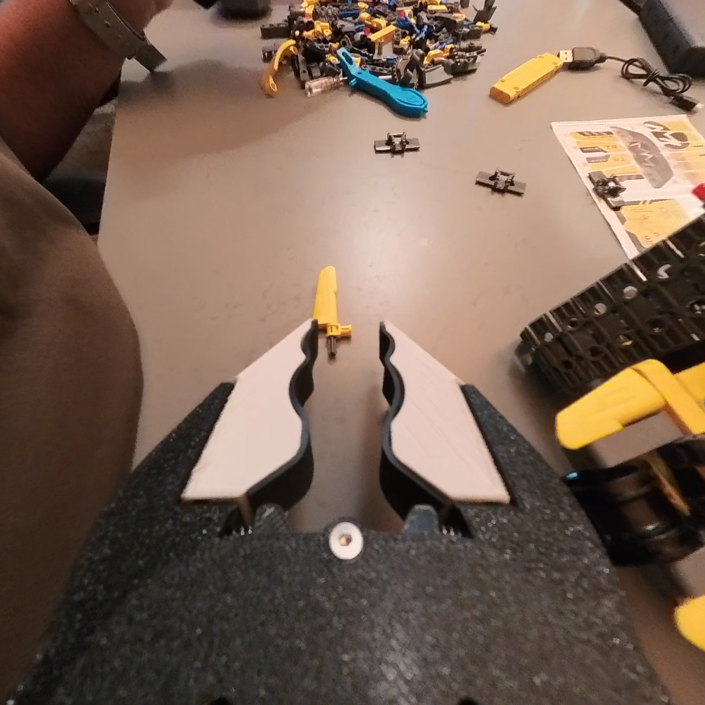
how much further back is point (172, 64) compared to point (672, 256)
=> The gap is 19.1 cm.
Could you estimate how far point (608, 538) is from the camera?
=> The camera is 8.5 cm from point (608, 538).
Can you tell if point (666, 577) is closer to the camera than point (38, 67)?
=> yes
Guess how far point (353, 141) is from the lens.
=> Close to 25.6 cm.
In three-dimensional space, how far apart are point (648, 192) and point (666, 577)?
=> I get 28.6 cm.
